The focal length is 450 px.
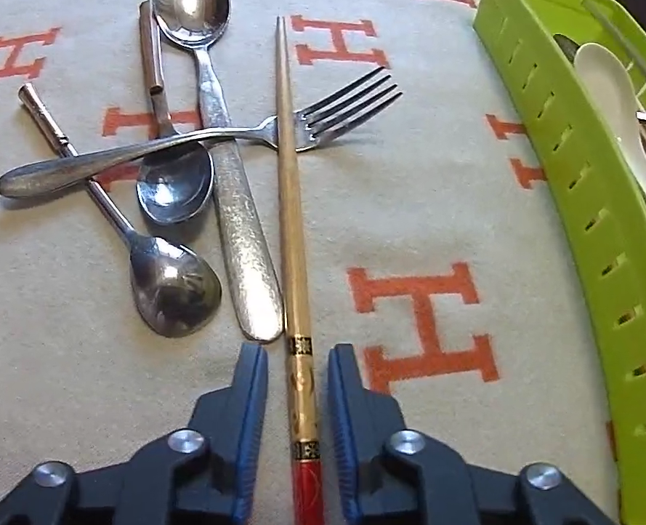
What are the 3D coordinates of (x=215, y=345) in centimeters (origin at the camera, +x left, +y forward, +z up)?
(3.2, 13.0, -2.5)

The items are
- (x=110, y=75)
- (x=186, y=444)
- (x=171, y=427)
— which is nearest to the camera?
(x=186, y=444)

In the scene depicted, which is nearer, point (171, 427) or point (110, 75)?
point (171, 427)

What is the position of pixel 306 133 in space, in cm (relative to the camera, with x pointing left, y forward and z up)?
(0.6, 17.2, 5.1)

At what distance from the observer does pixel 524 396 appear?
0.137 m

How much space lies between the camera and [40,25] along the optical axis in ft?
0.612

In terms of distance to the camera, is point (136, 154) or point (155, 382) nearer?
point (155, 382)

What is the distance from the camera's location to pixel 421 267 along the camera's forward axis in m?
0.154

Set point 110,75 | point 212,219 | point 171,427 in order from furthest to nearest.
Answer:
point 110,75
point 212,219
point 171,427

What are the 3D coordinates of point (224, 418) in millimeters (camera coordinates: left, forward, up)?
(20, 87, -33)

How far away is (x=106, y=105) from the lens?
0.543 ft

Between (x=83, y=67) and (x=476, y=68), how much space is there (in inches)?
7.94

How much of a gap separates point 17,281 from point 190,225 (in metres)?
0.065

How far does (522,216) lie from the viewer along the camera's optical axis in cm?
17.2

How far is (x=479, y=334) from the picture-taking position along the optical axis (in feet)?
0.477

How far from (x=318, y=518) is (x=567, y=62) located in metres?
0.192

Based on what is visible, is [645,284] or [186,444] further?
[645,284]

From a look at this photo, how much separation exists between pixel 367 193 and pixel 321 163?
0.021 metres

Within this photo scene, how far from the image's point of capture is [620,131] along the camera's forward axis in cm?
19.6

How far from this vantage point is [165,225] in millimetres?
137

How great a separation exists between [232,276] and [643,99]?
267 millimetres

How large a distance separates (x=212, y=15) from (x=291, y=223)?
0.122 m

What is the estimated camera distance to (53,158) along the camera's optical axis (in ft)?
0.472
